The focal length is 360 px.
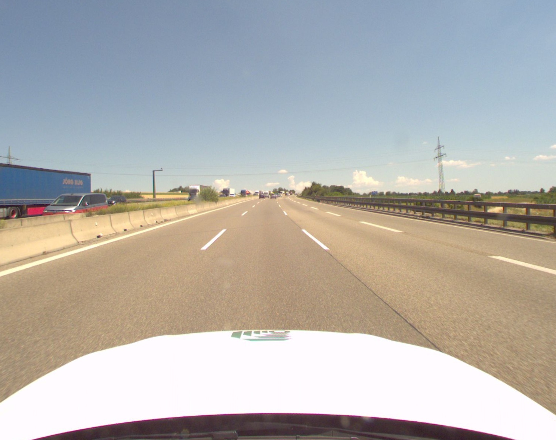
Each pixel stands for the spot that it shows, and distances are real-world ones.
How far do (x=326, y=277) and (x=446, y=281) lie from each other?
6.81 ft

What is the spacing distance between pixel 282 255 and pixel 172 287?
3.85 metres

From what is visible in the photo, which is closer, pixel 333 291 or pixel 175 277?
pixel 333 291

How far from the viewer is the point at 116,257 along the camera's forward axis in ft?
29.6

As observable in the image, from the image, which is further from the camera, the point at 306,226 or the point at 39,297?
the point at 306,226

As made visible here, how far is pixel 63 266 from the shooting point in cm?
781

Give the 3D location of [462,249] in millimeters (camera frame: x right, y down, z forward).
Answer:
(4990, 753, 10309)

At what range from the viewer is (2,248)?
8.07 m

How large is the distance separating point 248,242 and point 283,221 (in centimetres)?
973

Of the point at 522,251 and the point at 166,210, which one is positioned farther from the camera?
the point at 166,210

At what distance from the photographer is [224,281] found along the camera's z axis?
6.45 m

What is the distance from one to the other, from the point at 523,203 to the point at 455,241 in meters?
5.08

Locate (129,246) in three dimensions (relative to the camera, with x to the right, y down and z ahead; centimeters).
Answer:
(-465, 78, 1112)

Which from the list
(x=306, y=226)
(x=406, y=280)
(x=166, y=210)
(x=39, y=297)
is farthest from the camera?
(x=166, y=210)

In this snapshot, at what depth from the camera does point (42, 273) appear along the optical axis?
706 centimetres

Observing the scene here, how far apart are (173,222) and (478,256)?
51.3 feet

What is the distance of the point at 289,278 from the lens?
673cm

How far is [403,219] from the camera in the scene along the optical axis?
21.9 meters

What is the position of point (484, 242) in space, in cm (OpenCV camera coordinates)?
(640, 65, 1182)

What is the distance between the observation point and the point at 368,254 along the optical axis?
949 centimetres

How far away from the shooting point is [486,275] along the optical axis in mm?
7076

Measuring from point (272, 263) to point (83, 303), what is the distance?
4.05 metres

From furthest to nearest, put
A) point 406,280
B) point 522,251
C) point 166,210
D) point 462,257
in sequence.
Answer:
point 166,210 > point 522,251 > point 462,257 > point 406,280
